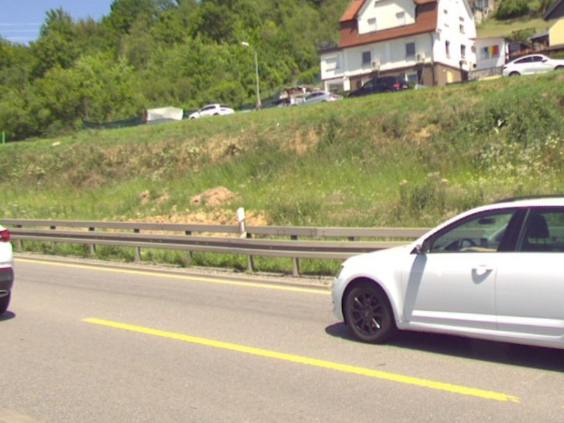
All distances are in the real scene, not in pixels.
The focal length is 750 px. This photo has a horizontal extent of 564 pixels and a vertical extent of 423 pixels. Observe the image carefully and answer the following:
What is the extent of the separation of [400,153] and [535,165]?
7674mm

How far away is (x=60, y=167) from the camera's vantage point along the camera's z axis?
180 ft

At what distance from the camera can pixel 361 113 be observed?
141 feet

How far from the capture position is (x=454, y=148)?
32341mm

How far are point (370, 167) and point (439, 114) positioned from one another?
5.95m

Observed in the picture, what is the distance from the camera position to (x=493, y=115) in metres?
34.3

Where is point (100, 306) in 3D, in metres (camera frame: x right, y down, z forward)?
(-2.57, 1.30, 10.99)

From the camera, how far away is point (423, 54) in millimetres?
64166

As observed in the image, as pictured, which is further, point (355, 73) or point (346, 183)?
point (355, 73)

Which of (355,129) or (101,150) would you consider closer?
(355,129)

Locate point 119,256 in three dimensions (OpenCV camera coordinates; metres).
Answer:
(-3.83, 1.04, 18.34)

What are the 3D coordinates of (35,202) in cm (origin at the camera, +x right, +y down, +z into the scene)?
(-1562, -60, 4944)

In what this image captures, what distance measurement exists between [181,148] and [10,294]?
4231 centimetres

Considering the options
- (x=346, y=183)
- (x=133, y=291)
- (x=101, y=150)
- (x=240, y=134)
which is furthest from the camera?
(x=101, y=150)

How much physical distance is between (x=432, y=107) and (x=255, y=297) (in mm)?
30653

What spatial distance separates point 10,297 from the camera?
8.12 m

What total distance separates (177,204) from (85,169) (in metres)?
22.6

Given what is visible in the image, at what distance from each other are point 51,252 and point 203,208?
21.7 meters

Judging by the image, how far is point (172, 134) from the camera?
53.5 meters

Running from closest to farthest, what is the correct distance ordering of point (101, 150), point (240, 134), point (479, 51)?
point (240, 134)
point (101, 150)
point (479, 51)

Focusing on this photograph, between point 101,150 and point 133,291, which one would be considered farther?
point 101,150

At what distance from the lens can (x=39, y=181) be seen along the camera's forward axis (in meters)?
54.8

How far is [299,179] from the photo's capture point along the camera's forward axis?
37.1 metres
